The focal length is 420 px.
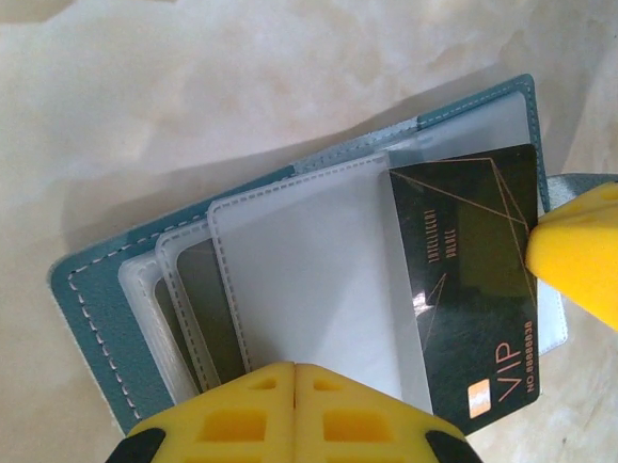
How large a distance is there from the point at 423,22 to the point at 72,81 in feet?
0.337

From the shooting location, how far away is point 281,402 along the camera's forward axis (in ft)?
0.239

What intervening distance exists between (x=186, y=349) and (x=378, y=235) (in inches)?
2.12

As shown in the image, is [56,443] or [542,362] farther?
[542,362]

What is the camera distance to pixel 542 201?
0.157 m

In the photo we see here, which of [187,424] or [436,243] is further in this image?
[436,243]

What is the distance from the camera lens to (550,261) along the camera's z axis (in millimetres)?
124

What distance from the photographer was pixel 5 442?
0.244ft

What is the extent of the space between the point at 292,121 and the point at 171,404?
71 mm

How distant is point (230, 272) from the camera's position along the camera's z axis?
0.281 ft

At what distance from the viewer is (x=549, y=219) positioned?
0.131 metres

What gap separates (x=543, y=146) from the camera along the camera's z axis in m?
0.174

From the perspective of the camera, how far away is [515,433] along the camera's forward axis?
175 millimetres

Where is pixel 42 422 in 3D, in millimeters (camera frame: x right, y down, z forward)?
(-51, 37, 78)

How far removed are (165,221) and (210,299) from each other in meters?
0.018

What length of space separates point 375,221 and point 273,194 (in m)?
0.030

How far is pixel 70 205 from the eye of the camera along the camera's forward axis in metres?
0.079

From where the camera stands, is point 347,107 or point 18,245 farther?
point 347,107

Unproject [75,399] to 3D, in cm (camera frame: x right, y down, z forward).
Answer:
(-4.7, 3.3, 8.1)

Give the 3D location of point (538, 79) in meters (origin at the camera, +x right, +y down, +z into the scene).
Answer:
(0.091, -0.060, 0.169)

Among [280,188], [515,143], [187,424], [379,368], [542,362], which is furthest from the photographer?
[542,362]

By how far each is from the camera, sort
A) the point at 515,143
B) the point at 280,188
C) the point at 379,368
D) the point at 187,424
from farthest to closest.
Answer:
the point at 515,143 → the point at 379,368 → the point at 280,188 → the point at 187,424
